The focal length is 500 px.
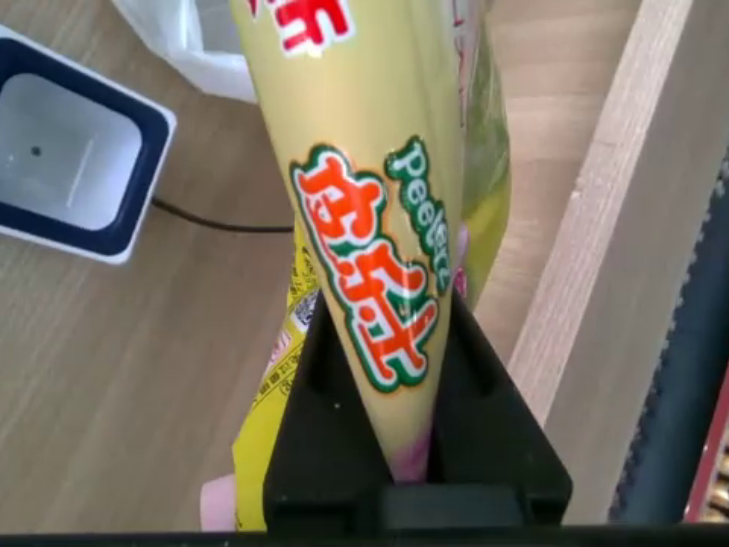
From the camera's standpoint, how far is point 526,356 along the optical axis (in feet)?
0.82

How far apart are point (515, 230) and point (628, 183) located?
0.698 ft

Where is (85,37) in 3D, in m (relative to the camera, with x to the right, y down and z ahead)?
(-0.170, -0.144, 0.288)

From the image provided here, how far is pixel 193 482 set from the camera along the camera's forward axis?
1.369 ft

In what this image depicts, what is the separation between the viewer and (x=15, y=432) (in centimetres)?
30.4

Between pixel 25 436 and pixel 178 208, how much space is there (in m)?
0.18

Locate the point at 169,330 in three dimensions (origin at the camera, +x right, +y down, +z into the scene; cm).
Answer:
(-15.0, 4.3, 37.0)

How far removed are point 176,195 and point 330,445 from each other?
319 millimetres

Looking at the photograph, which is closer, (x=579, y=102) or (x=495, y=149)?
(x=495, y=149)

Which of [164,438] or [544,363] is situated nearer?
[544,363]

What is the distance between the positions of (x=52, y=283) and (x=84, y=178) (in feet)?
0.30

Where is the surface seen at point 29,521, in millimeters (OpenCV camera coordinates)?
(-230, 171, 323)

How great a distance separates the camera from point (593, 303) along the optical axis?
0.821ft

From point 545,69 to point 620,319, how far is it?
0.33 meters

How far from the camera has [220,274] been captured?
39.3 cm

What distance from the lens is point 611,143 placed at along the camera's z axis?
10.44 inches

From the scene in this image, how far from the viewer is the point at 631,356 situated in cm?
33.2

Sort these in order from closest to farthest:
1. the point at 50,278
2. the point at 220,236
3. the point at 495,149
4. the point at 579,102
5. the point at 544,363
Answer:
the point at 495,149 → the point at 544,363 → the point at 50,278 → the point at 220,236 → the point at 579,102

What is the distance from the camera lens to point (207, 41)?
33.3 cm

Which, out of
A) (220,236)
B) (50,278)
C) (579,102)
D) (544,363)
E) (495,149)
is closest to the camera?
(495,149)

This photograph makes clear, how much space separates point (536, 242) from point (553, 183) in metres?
0.06

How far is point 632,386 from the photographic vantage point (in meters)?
0.35

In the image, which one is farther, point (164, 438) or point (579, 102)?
point (579, 102)
